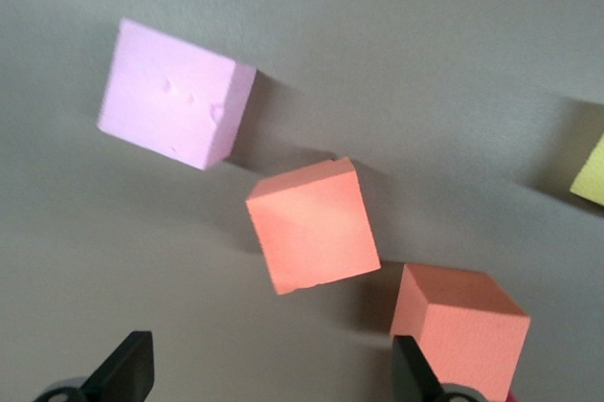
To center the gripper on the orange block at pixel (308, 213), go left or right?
right
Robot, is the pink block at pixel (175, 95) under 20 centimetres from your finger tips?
Yes
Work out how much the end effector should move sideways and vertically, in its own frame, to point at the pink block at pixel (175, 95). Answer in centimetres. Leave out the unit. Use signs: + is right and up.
[-5.4, +11.3]
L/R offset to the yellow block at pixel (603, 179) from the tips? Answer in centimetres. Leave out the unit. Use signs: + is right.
+19.6
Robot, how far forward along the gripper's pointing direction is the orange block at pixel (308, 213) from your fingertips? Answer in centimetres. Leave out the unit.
6.5
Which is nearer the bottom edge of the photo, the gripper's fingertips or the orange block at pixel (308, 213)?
The gripper's fingertips
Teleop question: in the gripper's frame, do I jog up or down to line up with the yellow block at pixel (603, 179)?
up
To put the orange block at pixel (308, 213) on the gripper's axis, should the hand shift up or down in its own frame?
up
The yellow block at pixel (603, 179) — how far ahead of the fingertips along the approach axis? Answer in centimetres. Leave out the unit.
8.8
